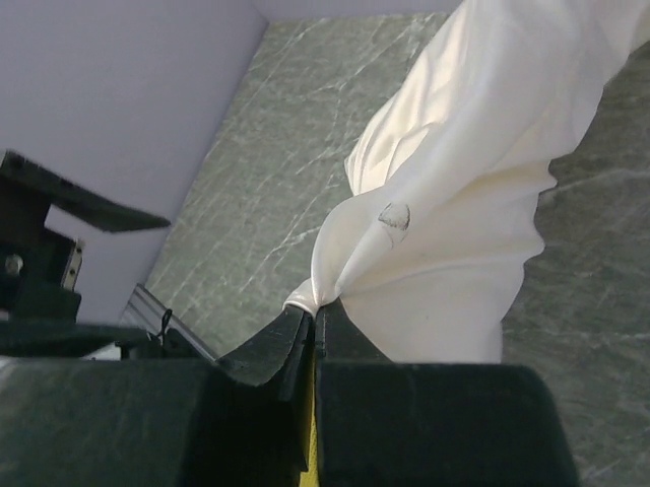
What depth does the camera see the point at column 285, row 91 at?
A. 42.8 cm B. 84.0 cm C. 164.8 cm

B

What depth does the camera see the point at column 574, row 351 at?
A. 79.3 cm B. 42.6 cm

B

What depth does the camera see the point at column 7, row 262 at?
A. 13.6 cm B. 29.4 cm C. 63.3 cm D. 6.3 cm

B

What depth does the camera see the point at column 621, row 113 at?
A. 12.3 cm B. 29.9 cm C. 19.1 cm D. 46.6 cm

D

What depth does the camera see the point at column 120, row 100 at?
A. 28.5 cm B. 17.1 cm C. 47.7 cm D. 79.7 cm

D

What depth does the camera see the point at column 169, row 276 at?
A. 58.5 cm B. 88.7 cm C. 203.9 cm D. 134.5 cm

B

